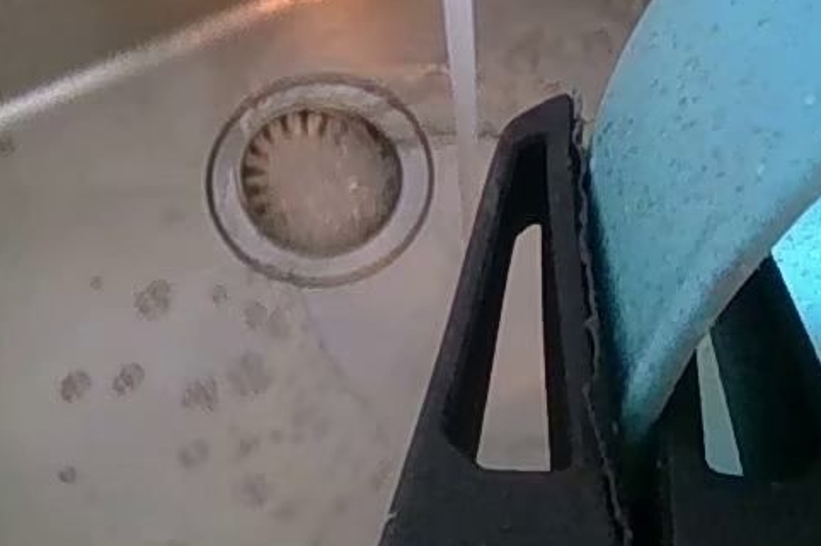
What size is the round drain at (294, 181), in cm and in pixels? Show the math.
True span: about 11.7 cm
Endpoints: (208, 181), (431, 181)
Span in the image = 431 - 208 = 223 px
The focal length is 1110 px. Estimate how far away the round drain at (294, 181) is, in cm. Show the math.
Distance = focal length * true span / span in the image = 1110 * 11.7 / 223 = 58.2 cm
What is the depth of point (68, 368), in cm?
53.3
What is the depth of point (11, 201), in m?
0.562
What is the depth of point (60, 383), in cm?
53.0
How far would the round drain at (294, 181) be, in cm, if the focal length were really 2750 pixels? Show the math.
Distance = focal length * true span / span in the image = 2750 * 11.7 / 223 = 144.3 cm
